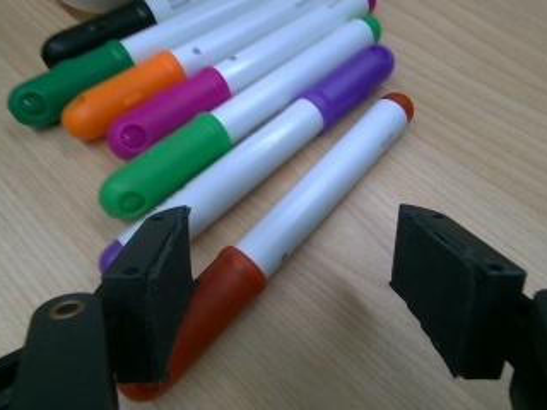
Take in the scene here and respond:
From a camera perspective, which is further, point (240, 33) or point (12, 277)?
point (240, 33)

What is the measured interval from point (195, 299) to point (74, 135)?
2.93 inches

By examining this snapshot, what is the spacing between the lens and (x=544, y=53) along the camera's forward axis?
0.576 ft

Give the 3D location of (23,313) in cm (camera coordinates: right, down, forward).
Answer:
(-7.6, 3.3, 11.0)

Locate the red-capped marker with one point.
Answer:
(301, 205)

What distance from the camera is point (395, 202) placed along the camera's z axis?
13.6 cm

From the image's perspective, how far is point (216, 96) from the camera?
0.135 metres

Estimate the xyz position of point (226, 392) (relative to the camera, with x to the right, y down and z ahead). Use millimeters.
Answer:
(-13, 53, 105)

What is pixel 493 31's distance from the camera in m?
0.180

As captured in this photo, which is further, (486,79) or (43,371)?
(486,79)

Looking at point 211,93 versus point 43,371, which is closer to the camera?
point 43,371

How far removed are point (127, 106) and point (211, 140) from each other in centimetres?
3.4

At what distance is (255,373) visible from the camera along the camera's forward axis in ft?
0.355

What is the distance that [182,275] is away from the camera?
8.2cm

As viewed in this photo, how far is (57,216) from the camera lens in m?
0.124

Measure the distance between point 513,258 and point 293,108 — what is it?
9.2cm

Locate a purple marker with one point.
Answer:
(267, 140)

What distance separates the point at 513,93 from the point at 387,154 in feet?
0.227

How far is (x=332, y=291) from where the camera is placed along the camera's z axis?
4.74 inches

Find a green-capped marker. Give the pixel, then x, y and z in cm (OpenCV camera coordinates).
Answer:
(164, 166), at (-3.5, -1.2, 11.8)
